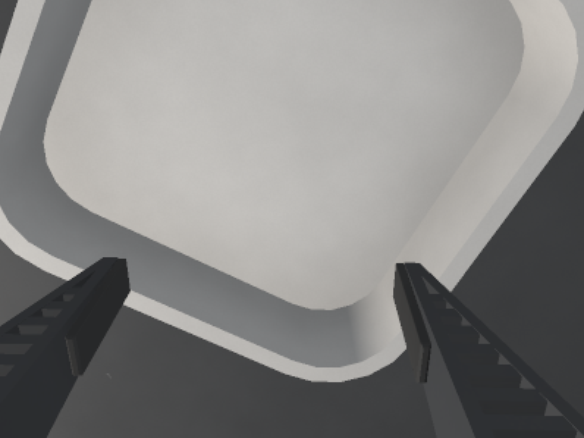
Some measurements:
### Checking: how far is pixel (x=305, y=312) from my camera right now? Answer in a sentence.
Relative to the camera, pixel (x=305, y=312) sits at a depth of 249 millimeters.

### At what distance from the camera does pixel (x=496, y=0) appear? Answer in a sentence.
The camera is separated from pixel (x=496, y=0) by 196 millimeters.

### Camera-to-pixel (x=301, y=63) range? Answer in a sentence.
The depth at pixel (x=301, y=63) is 205 millimeters.

